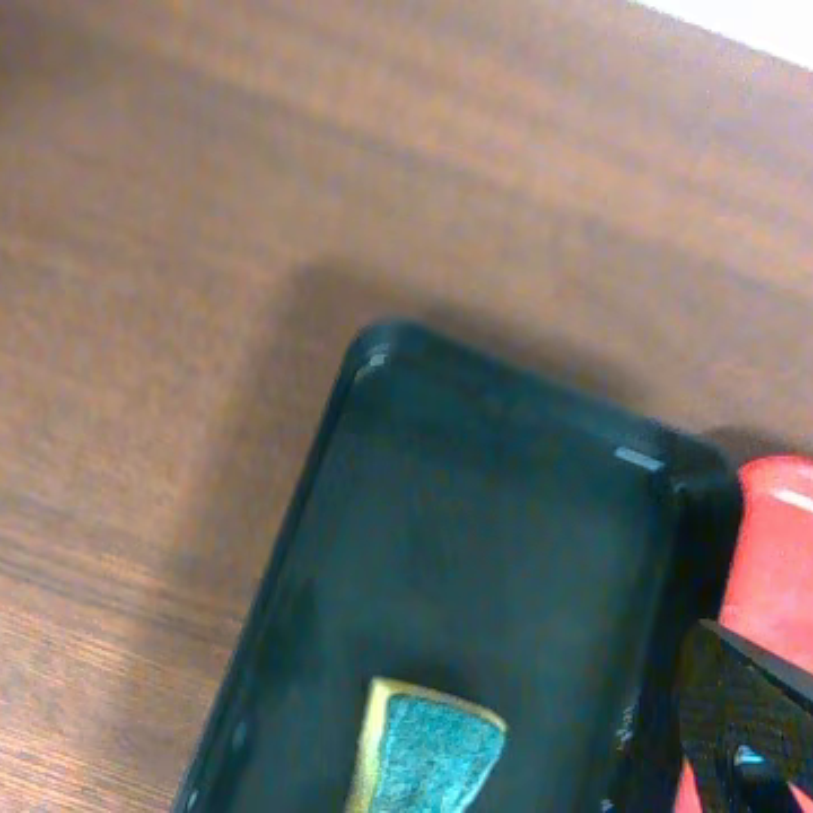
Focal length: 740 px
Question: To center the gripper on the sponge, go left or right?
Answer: Right.

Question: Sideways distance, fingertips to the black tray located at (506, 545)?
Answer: Right: 8.8cm.

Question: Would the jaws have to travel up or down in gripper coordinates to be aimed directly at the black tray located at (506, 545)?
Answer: Down.

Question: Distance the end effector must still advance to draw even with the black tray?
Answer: 20.9cm.

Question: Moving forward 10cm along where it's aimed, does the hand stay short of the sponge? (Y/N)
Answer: Y.

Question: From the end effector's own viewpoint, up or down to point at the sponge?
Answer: Down.

